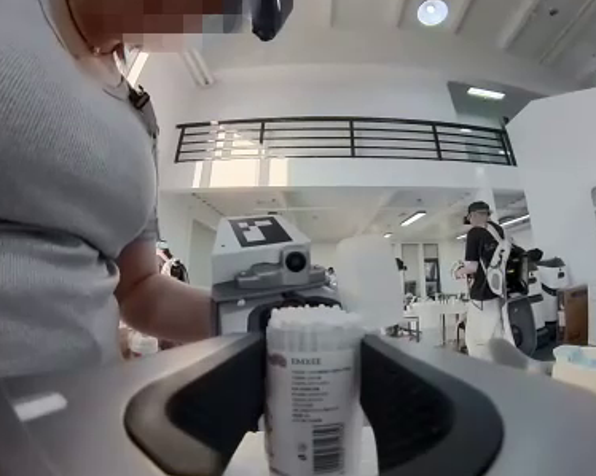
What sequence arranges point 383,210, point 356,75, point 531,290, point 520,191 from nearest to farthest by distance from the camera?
point 531,290 → point 520,191 → point 356,75 → point 383,210

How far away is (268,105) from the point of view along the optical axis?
386.8cm

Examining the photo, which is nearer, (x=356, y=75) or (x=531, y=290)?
(x=531, y=290)

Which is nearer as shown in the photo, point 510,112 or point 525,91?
point 525,91

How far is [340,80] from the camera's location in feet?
12.67

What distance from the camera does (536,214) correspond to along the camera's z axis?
2.76 m

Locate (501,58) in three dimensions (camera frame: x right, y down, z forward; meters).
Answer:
(4.629, -4.079, 3.505)

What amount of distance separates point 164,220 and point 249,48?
12.302ft

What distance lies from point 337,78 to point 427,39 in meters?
2.45

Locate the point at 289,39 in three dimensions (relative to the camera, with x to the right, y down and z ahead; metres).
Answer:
(-0.249, -4.038, 3.977)

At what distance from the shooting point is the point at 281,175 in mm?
3440

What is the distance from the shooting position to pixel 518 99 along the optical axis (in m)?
3.87

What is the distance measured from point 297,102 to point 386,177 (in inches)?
81.38

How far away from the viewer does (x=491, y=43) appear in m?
3.52

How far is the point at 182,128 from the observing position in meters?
3.84

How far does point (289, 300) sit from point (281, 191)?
3.72m

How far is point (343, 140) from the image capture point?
3.64 metres

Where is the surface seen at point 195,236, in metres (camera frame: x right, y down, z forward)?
(-2.177, -0.014, 4.934)

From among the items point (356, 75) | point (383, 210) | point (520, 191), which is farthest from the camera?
point (383, 210)

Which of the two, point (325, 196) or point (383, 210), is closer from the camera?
point (325, 196)

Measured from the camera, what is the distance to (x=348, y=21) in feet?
12.46

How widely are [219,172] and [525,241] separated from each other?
690.8cm

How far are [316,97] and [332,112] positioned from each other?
0.43 m
